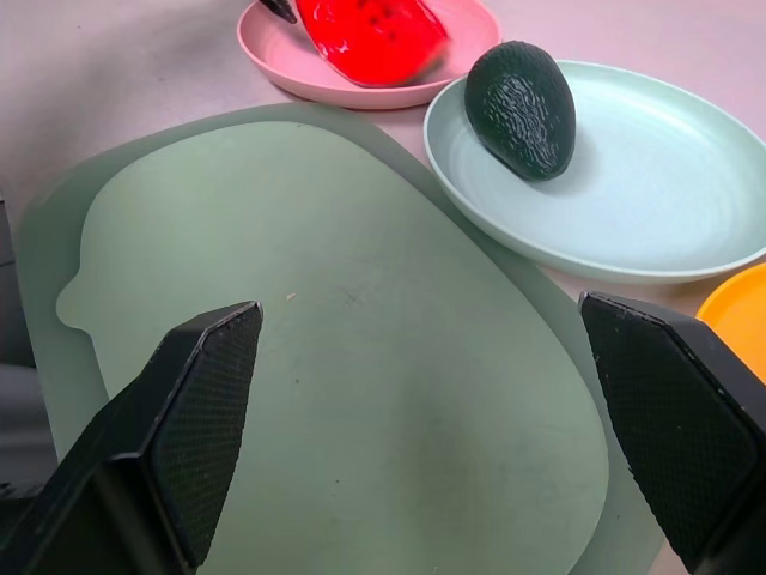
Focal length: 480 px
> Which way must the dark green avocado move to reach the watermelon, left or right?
left
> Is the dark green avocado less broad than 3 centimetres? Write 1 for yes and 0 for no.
0
